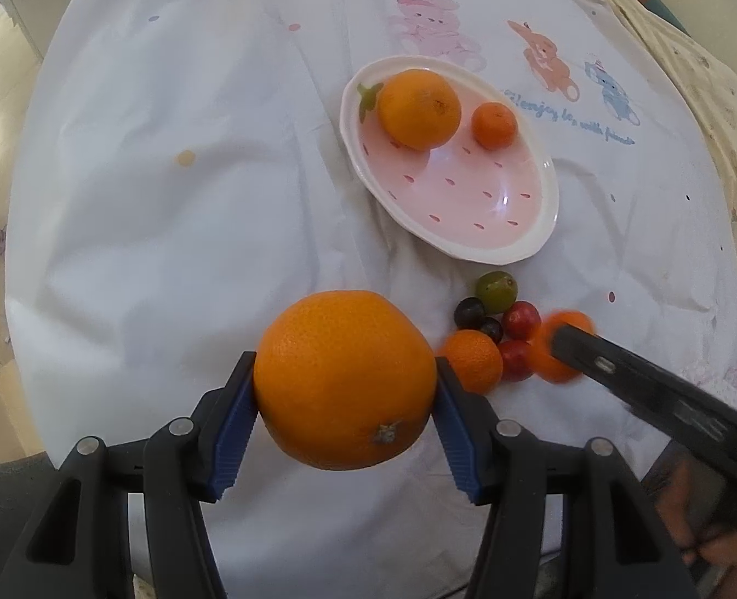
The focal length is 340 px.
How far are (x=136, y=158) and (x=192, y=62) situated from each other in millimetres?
94

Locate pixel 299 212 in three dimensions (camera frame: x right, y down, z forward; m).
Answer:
(-0.041, -0.052, 0.196)

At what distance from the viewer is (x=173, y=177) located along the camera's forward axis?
0.547ft

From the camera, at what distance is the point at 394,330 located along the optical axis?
0.102 meters

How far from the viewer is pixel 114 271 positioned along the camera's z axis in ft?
0.497

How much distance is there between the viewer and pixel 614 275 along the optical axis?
0.288 m

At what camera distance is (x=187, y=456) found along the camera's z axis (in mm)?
67

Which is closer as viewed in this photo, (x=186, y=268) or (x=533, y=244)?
(x=186, y=268)

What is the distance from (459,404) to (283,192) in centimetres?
16.0

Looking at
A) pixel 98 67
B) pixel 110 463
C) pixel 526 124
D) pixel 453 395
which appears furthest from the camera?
pixel 526 124

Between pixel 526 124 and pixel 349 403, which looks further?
pixel 526 124

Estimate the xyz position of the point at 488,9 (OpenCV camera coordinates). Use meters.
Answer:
(0.175, -0.387, 0.309)

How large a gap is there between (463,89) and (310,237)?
21.4 cm

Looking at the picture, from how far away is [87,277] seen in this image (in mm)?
145

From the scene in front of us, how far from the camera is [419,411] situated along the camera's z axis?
0.098 meters

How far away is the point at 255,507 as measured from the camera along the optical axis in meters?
0.155

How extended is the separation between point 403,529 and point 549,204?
0.273m

